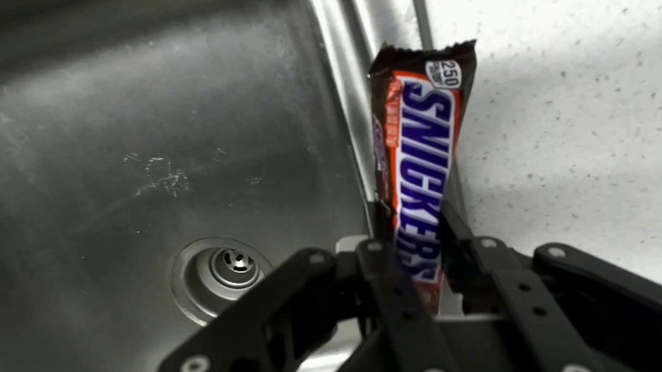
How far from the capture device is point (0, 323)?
1.408 feet

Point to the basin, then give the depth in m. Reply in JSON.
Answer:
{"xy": [145, 129], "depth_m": 0.351}

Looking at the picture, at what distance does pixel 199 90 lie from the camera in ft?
1.10

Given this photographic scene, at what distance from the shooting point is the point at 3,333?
1.426ft

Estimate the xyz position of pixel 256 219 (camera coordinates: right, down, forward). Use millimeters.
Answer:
(-71, 32, 382)

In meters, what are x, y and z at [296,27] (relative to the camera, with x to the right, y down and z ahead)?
(-0.026, -0.122, 0.308)

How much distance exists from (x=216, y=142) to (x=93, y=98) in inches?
4.26

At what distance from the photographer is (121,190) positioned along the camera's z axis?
0.38m

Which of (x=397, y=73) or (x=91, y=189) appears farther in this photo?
(x=91, y=189)

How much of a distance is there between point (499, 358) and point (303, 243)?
31.5 cm

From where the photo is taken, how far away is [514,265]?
0.368 ft

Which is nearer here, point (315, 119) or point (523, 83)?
point (523, 83)

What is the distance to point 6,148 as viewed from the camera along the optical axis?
363 millimetres

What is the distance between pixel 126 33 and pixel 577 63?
12.32 inches

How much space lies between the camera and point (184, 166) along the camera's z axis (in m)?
0.36

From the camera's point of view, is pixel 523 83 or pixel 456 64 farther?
pixel 523 83

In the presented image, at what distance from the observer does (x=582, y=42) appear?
0.19 metres

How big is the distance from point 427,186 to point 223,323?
0.267ft
